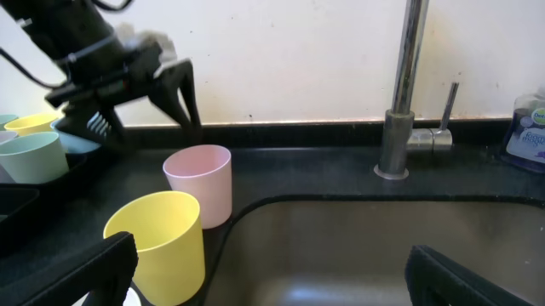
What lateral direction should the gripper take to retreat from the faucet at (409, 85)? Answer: left
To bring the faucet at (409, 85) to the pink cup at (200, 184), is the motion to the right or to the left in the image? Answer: left
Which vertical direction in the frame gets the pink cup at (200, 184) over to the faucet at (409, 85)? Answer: up
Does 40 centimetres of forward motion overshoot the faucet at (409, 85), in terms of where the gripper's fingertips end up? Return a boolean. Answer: true
